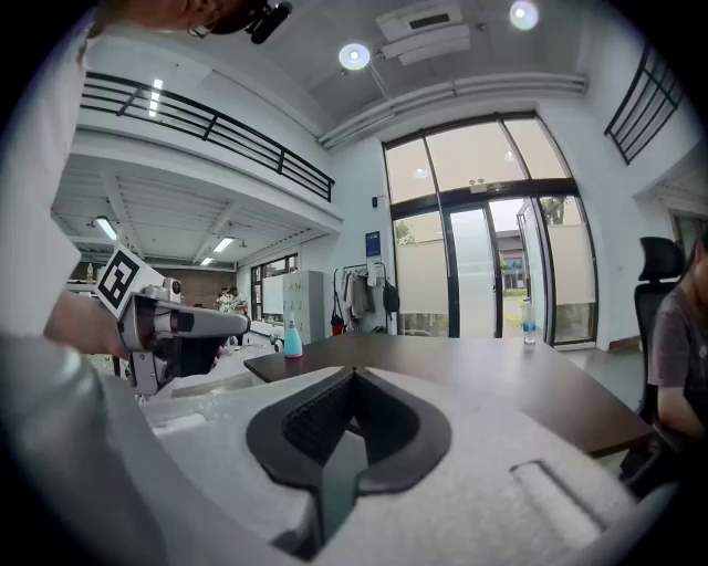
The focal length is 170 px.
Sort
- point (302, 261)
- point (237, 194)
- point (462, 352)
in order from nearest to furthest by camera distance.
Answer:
1. point (462, 352)
2. point (237, 194)
3. point (302, 261)

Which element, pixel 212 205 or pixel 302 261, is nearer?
pixel 212 205

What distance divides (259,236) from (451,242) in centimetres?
410.3

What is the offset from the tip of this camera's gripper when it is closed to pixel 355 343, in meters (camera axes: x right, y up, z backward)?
(-0.002, -0.271, -0.796)

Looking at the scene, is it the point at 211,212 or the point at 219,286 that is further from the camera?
the point at 219,286

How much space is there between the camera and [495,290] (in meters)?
2.096

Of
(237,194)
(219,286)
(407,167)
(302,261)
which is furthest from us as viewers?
(219,286)

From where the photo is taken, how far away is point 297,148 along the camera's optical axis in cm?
260.8

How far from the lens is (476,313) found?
7.415 feet

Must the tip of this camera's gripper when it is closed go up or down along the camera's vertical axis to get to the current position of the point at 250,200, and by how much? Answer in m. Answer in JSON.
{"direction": "up", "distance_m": 1.155}

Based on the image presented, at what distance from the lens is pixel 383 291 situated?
276.8 centimetres

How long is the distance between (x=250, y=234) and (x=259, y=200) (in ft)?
6.751

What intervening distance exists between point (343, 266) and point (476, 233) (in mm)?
2310

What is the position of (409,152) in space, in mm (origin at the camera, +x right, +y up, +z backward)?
(1070, 2717, -2797)

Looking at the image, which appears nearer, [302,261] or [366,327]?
[366,327]

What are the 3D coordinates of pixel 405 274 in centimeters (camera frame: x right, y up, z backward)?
(84.9, 18.4, -288.1)

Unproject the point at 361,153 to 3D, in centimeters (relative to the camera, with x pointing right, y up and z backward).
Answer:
(8.4, 284.9, -305.6)

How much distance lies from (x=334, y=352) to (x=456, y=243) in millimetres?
2580

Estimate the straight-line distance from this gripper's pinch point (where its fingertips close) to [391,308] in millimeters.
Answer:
2334

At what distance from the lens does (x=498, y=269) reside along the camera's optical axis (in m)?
2.072

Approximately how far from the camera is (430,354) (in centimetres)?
66.4

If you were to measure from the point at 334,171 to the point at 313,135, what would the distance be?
1034mm

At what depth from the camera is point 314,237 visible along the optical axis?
358.0cm

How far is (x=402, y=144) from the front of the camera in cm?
286.8

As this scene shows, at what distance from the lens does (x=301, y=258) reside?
152.89 inches

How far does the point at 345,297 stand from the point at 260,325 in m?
4.033

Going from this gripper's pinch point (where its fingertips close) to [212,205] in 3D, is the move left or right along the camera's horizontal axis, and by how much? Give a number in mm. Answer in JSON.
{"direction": "left", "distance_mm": 2330}
